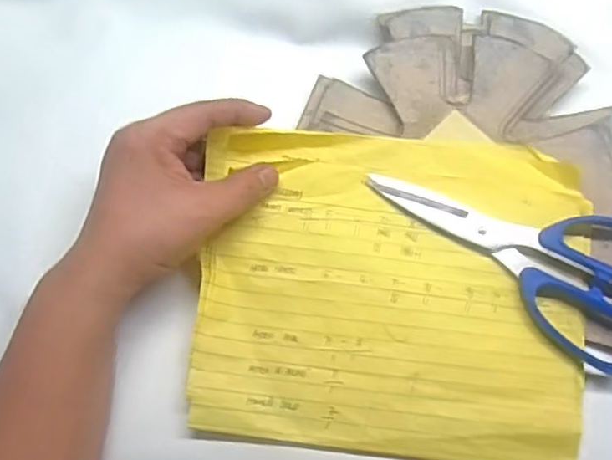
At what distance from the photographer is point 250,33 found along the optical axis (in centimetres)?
41.8

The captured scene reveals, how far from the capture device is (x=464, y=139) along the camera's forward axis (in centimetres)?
38.1

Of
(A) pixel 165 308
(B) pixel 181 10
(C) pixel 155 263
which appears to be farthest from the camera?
(B) pixel 181 10

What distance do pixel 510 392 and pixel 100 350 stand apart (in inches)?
8.90

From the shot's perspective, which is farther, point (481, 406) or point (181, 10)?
point (181, 10)

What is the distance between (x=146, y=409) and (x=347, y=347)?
12.1 centimetres

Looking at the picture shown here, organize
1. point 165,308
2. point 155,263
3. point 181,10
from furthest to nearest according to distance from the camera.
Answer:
point 181,10 > point 165,308 > point 155,263

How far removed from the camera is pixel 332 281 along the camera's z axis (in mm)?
357

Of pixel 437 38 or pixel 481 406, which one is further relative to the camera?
pixel 437 38

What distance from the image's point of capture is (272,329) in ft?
1.172

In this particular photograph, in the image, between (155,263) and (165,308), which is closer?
(155,263)

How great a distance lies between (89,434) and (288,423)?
10.7 cm

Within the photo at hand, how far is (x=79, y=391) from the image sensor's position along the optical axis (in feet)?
1.051

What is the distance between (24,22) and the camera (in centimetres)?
41.6

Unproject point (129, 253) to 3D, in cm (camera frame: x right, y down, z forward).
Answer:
(-9.3, 1.2, 32.3)

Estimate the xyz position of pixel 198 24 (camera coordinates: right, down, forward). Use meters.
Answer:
(-0.072, -0.139, 0.414)

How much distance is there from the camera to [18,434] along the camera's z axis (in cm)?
30.2

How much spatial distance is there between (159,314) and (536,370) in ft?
0.729

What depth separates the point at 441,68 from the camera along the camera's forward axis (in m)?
0.393

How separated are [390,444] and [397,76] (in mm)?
224

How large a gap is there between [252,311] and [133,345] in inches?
2.84

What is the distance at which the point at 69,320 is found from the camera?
31.5cm

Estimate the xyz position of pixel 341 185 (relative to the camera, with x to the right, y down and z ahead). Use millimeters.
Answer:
(22, -27, 373)
